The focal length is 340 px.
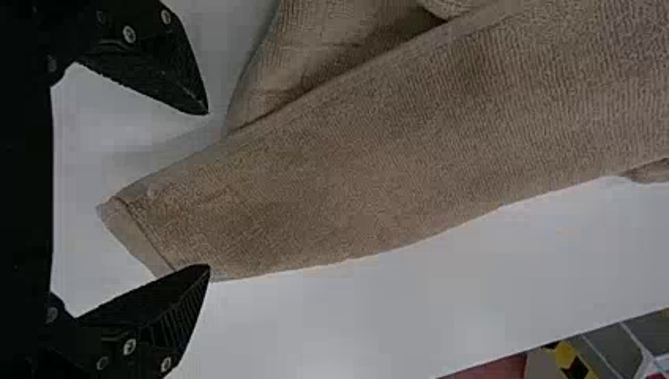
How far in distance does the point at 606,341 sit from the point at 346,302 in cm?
215.3

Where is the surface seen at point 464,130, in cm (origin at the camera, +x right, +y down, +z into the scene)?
(7.2, -3.3, 19.7)

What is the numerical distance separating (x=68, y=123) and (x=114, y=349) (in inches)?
5.19

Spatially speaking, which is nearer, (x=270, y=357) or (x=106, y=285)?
(x=106, y=285)

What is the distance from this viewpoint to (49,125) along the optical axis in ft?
0.325

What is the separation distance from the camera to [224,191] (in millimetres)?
208

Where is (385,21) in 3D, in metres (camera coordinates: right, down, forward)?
(0.024, -0.087, 0.178)

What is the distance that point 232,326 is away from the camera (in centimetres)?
30.3

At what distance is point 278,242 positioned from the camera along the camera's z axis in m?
0.233

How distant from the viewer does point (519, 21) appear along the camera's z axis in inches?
6.42

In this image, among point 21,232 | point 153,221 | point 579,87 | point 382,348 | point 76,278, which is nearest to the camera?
point 21,232

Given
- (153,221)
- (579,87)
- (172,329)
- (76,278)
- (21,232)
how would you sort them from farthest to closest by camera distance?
(76,278)
(153,221)
(579,87)
(172,329)
(21,232)

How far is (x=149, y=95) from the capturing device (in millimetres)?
168

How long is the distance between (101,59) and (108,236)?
0.144 metres

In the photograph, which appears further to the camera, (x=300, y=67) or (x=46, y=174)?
(x=300, y=67)

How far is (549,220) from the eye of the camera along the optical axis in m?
0.297

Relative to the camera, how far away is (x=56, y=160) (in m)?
0.195

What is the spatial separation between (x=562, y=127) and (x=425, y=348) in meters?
0.285

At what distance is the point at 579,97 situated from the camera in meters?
0.182

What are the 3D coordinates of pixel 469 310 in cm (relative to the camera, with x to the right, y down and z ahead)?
(13.4, 12.6, 35.3)

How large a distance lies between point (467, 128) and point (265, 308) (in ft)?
0.724

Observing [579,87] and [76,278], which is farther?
[76,278]

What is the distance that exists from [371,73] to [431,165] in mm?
68
